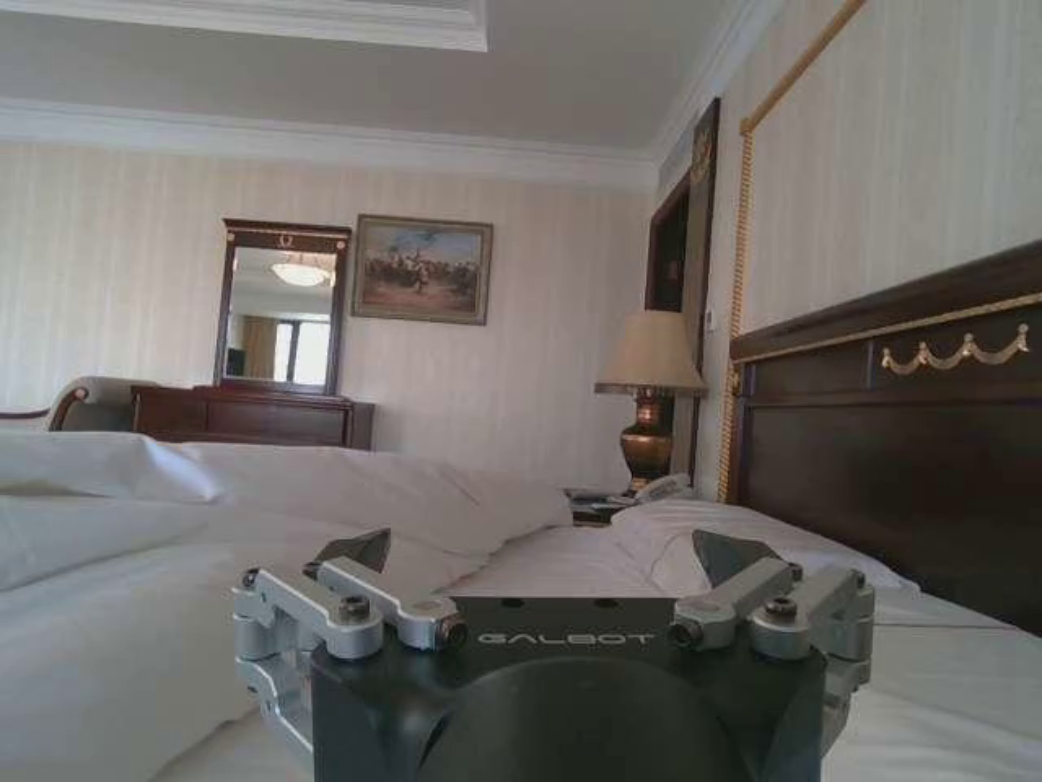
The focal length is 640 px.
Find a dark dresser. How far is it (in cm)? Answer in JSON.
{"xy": [204, 414], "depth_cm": 326.0}
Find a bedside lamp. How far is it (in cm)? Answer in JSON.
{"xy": [648, 367], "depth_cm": 237.0}
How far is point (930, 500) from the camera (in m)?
1.076
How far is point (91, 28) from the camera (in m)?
2.880
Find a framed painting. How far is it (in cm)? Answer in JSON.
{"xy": [420, 269], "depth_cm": 375.3}
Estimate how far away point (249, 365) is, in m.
3.703
